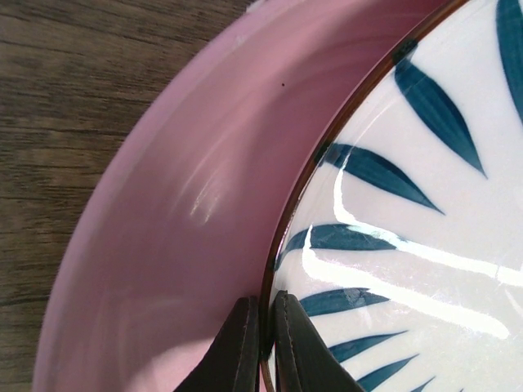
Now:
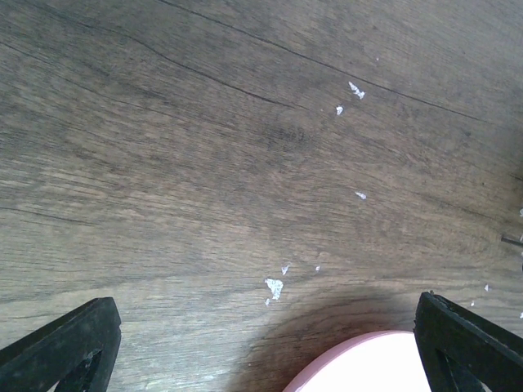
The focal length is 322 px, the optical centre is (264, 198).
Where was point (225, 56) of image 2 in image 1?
out of view
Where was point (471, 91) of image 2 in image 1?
out of view
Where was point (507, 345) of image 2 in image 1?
on the gripper
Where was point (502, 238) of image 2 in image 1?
out of view
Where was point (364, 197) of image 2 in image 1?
out of view
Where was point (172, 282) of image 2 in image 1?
out of view
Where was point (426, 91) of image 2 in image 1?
out of view
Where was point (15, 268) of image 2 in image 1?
out of view
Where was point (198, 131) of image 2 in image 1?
out of view
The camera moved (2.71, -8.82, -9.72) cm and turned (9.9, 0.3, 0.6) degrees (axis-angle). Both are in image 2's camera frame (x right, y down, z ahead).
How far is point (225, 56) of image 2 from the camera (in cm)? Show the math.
Match in image 1: out of view, so can't triangulate
Depth by eye ≈ 17.4 cm
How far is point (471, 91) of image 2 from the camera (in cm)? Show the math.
Match in image 1: out of view, so can't triangulate
Depth by eye ≈ 26.4 cm
